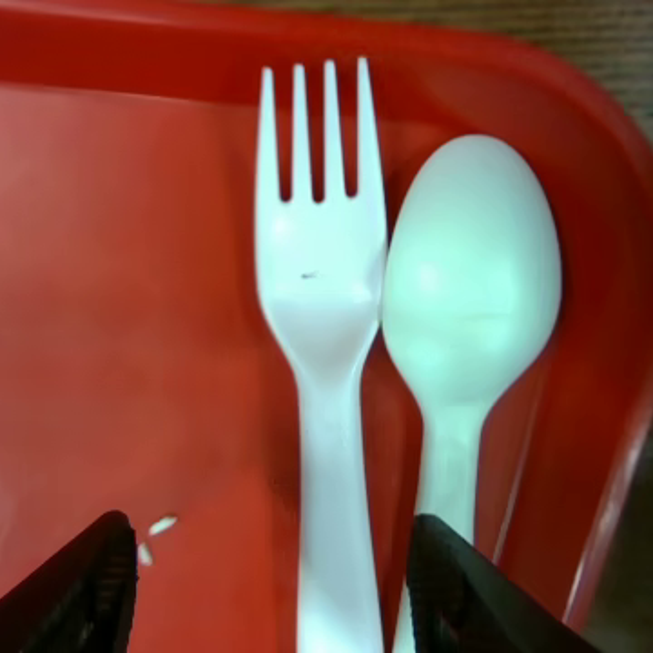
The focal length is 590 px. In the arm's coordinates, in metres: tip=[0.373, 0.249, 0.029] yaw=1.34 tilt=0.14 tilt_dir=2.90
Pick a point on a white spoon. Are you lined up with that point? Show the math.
White spoon: at (476, 262)
Going straight down, the gripper lands at: (270, 434)
Offset right in the image ~ 0.036 m
Offset up in the image ~ 0.041 m
Image right, in the arm's axes = (cos(yaw), sin(yaw)) = (cos(1.34), sin(1.34)) = (0.229, 0.973)
Image up, in the arm's axes = (-sin(yaw), cos(yaw)) = (-0.973, 0.229)
Move = offset right * image right + offset up * image up = 0.036 * (0.229, 0.973) + 0.041 * (-0.973, 0.229) = (-0.032, 0.044) m
Target = tip + move = (0.373, 0.249) + (-0.032, 0.044) = (0.341, 0.293) m
Length of the move = sqrt((-0.032)**2 + 0.044**2) = 0.054 m
Lined up (within 0.02 m)? 0.054 >= 0.02, so no
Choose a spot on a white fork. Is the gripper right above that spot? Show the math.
White fork: at (318, 236)
Going straight down, the gripper lands at: (270, 434)
Offset right in the image ~ 0.008 m
Offset up in the image ~ 0.045 m
Image right, in the arm's axes = (cos(yaw), sin(yaw)) = (cos(1.34), sin(1.34)) = (0.229, 0.973)
Image up, in the arm's axes = (-sin(yaw), cos(yaw)) = (-0.973, 0.229)
Move = offset right * image right + offset up * image up = 0.008 * (0.229, 0.973) + 0.045 * (-0.973, 0.229) = (-0.042, 0.018) m
Target = tip + move = (0.373, 0.249) + (-0.042, 0.018) = (0.331, 0.267) m
Length of the move = sqrt((-0.042)**2 + 0.018**2) = 0.046 m
Lined up (within 0.02 m)? 0.046 >= 0.02, so no
